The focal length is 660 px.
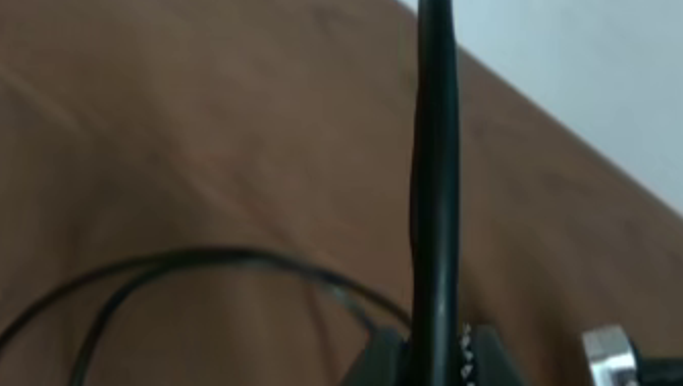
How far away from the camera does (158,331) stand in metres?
0.438

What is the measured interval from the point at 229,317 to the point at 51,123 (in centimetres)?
17.2

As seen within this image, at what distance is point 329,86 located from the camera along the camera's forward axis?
2.005 feet

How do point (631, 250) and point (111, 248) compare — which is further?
point (631, 250)

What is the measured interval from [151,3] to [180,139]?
125mm

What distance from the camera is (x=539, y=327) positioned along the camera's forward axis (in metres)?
0.615

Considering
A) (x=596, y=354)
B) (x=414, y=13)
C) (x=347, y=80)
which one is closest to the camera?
(x=596, y=354)

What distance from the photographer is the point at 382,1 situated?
711 mm

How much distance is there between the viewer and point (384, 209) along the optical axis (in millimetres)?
580

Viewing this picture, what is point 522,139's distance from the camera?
73.4 centimetres

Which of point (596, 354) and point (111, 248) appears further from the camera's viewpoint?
point (111, 248)

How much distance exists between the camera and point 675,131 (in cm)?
75.2

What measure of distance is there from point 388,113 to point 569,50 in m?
0.238

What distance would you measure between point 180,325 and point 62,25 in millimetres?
232

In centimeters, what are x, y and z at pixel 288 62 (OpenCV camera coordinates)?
(-4.6, -11.7, 59.6)

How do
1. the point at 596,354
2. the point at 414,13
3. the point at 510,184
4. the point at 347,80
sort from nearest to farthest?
the point at 596,354, the point at 347,80, the point at 510,184, the point at 414,13

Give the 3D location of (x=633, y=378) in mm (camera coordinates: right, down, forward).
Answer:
(148, 94, 327)

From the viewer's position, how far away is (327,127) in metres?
0.588

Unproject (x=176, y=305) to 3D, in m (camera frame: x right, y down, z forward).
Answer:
(-0.103, 0.070, 0.450)

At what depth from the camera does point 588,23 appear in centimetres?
68.0

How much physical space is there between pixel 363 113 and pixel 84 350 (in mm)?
312

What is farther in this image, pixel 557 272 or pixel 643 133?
pixel 643 133

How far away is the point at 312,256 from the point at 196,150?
0.385 feet
